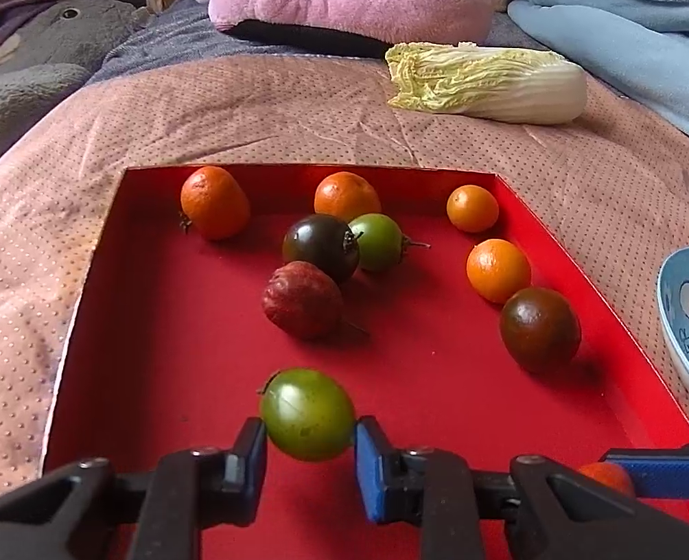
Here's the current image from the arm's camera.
Please give distance of the small green tomato located at (x=377, y=240) from the brown tomato located at (x=538, y=329).
(1) 21 centimetres
(2) 9 centimetres
2

Depth reading at the dark tomato located at (x=320, y=246)?
(1) 39 centimetres
(2) 24 centimetres
2

Verify: the dark red fruit located at (x=302, y=309) has smaller depth from the camera than the small green tomato located at (x=377, y=240).
(1) No
(2) Yes
2

What distance is the cabbage located at (x=484, y=84) from the camera at?
(1) 45 centimetres
(2) 12 centimetres
(3) 6 centimetres
(4) 23 centimetres
1

Camera-wise, the brown tomato located at (x=538, y=329) or the surface at (x=517, y=250), which is closer?
(1) the surface at (x=517, y=250)
(2) the brown tomato located at (x=538, y=329)
2

